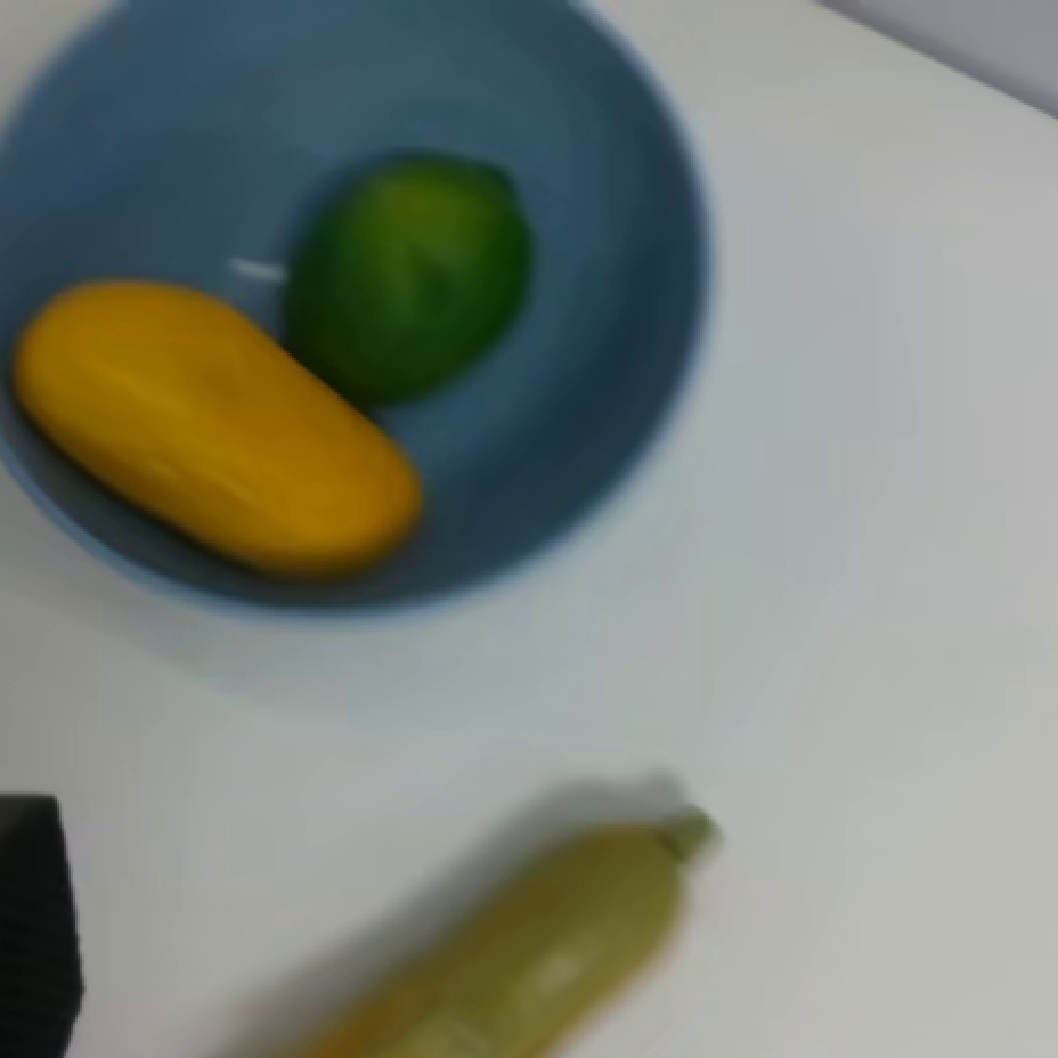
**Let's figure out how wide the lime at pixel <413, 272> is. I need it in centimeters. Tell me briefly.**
Measured across, the lime at pixel <413, 272> comes to 8.0 cm.

